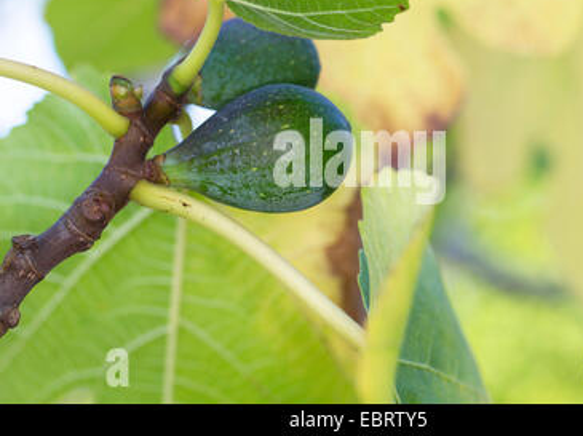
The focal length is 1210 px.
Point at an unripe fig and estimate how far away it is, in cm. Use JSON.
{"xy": [265, 152], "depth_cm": 32.5}
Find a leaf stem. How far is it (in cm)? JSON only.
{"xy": [251, 249], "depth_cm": 32.8}
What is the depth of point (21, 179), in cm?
41.0
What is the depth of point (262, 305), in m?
0.45
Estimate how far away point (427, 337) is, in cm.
36.1
